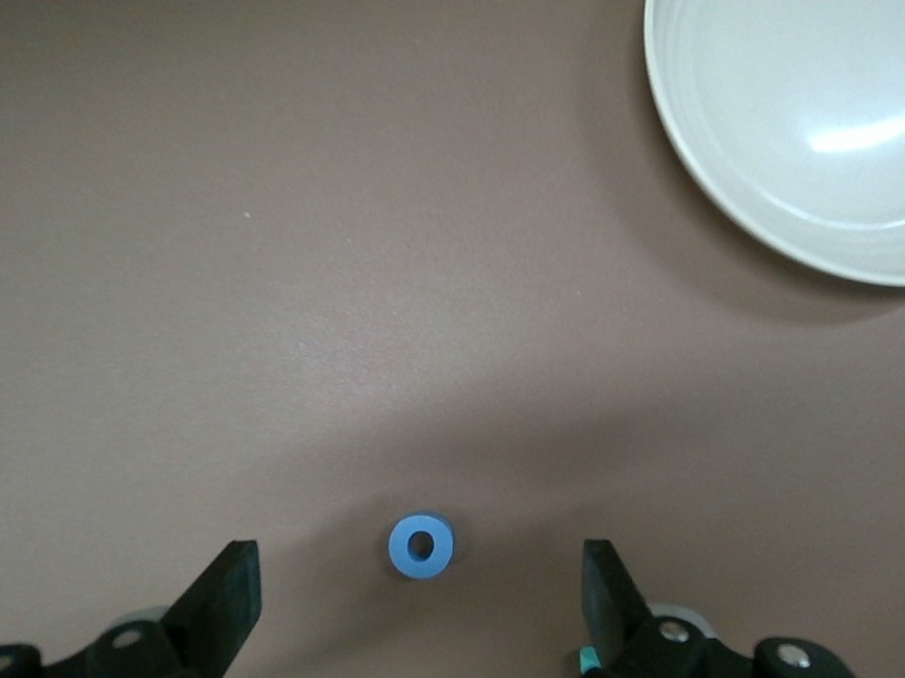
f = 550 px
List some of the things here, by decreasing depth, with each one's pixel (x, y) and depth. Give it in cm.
- white plate: [789, 115], 23.3 cm
- blue ring: [440, 530], 21.8 cm

